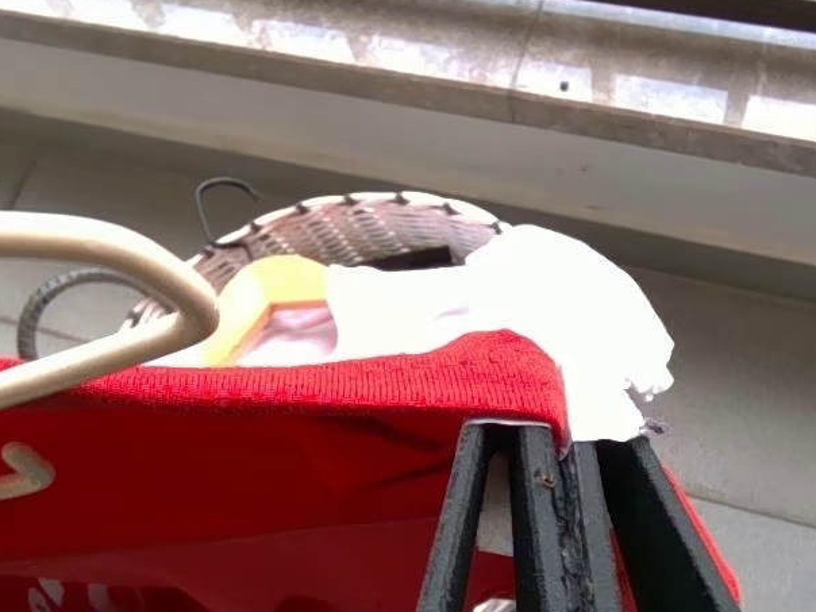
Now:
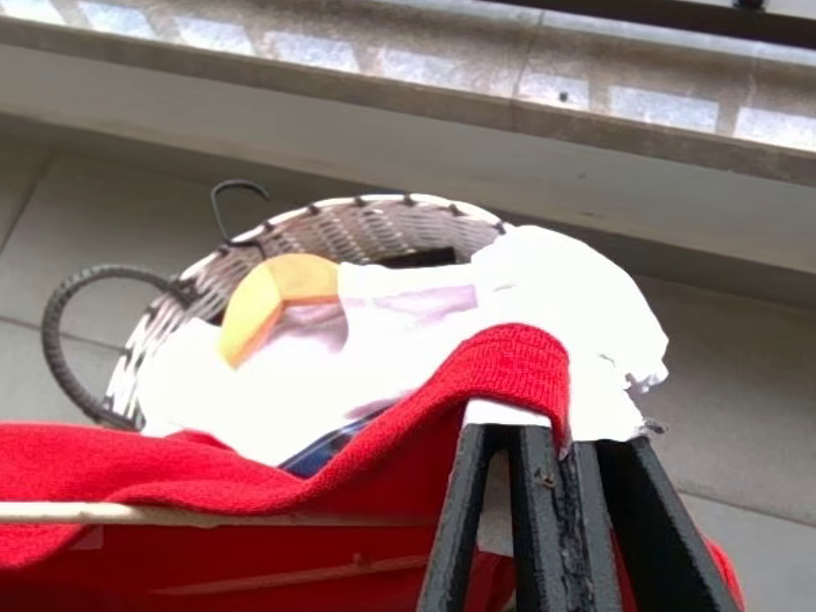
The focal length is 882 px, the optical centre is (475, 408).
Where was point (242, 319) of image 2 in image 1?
[228, 323]
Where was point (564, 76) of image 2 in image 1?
[564, 64]
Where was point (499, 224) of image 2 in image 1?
[495, 224]
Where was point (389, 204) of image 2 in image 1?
[380, 203]
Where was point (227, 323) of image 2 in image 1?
[213, 327]
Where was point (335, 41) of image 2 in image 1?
[326, 29]
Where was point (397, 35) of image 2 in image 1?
[391, 23]
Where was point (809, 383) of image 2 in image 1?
out of view
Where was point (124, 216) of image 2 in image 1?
[116, 211]
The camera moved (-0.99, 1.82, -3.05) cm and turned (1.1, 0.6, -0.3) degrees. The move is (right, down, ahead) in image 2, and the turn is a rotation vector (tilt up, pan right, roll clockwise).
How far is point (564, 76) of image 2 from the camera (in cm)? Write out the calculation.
Match in image 1: (564, 64)
Lens distortion: small
Without the rotation = (564, 64) rotated by (-1.1, -0.6, 0.3) degrees = (556, 84)
Shift in x = 556 - 564 = -8 px, too small to triangulate
Depth ≈ 79.3 cm
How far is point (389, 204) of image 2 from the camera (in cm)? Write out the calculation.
Match in image 1: (380, 203)
Lens distortion: small
Without the rotation = (380, 203) rotated by (-1.1, -0.6, 0.3) degrees = (372, 220)
Shift in x = 372 - 389 = -17 px
Pixels from centre = 372 - 475 = -103 px
Depth = (focal length * move right - pixels from centre * move ahead) / shift = (882 * (-0.99) - (-103) * (-3.05)) / (-17) = (-873.18 - 314.15) / (-17) = -1187.33 / (-17) = 69.8 cm
